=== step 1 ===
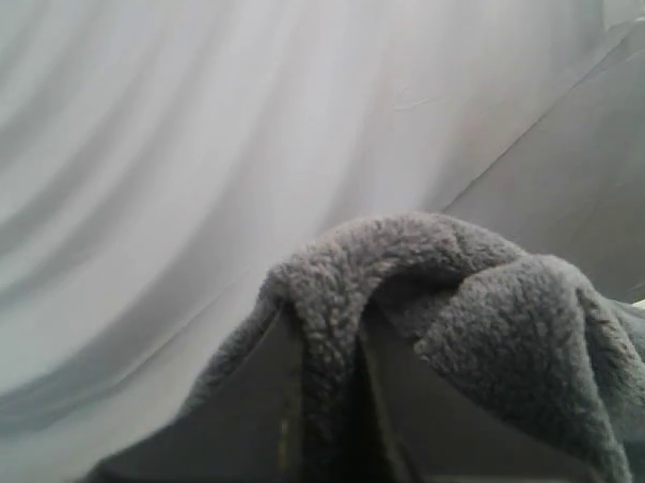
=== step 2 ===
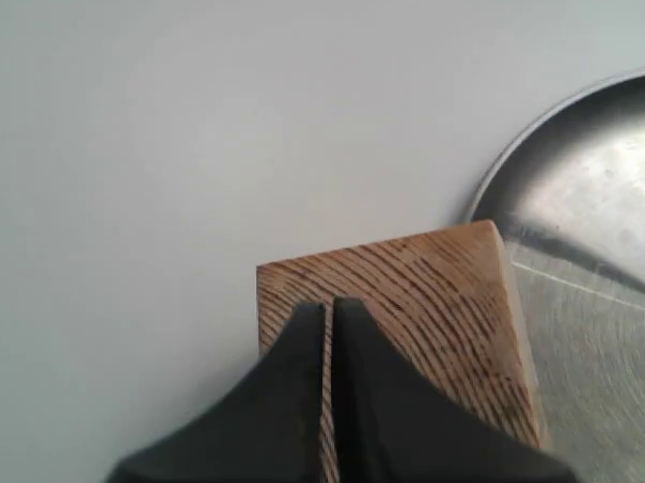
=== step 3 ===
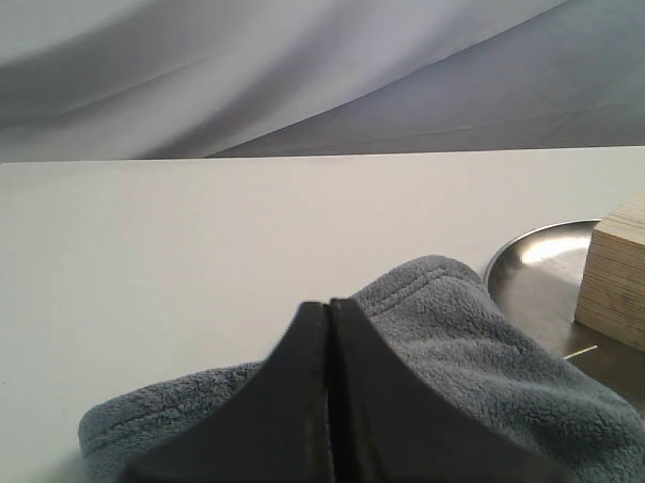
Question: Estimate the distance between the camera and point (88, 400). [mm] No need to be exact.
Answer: 359 mm

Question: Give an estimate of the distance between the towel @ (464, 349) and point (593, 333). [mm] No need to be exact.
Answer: 194 mm

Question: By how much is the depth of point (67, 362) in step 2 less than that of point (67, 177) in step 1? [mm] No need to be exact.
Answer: 774 mm

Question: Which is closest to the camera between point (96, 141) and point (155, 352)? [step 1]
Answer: Point (96, 141)

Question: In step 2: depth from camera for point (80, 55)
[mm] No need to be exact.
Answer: 300 mm

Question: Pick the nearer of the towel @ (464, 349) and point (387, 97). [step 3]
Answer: The towel @ (464, 349)

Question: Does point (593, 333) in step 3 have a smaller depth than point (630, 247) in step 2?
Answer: No

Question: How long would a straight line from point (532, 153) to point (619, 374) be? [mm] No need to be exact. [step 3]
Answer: 383 mm

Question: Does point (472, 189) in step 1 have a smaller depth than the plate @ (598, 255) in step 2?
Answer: No

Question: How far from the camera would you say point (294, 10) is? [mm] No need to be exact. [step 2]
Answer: 302 mm

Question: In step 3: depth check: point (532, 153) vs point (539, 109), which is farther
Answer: Point (539, 109)

